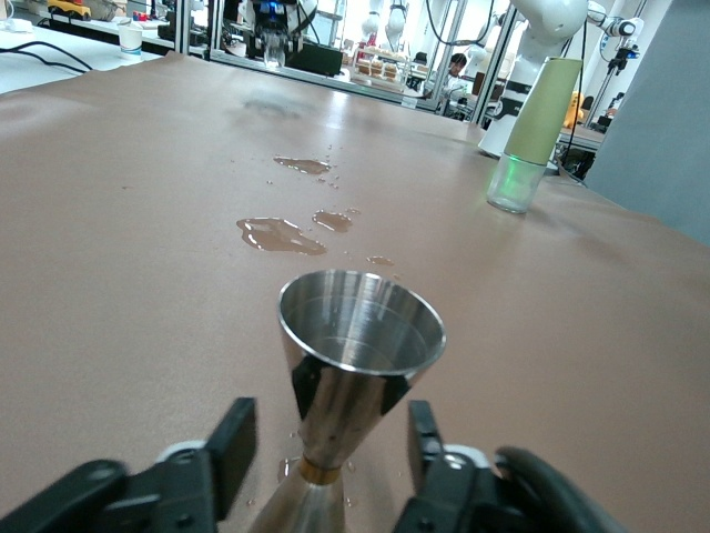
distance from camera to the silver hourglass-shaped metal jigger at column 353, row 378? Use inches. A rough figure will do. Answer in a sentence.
Relative to the camera, the silver hourglass-shaped metal jigger at column 353, row 378 sits at a depth of 4 inches.

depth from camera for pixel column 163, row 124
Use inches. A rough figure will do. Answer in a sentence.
The estimated depth of pixel column 163, row 124 from the camera is 27 inches.

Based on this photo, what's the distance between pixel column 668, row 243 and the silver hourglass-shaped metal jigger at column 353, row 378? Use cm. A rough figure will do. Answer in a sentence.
The distance from pixel column 668, row 243 to the silver hourglass-shaped metal jigger at column 353, row 378 is 86 centimetres.

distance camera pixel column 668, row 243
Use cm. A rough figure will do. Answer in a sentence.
In this image, the depth of pixel column 668, row 243 is roughly 76 centimetres.

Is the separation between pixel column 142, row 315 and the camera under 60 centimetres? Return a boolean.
true

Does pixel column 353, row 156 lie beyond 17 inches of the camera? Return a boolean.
true

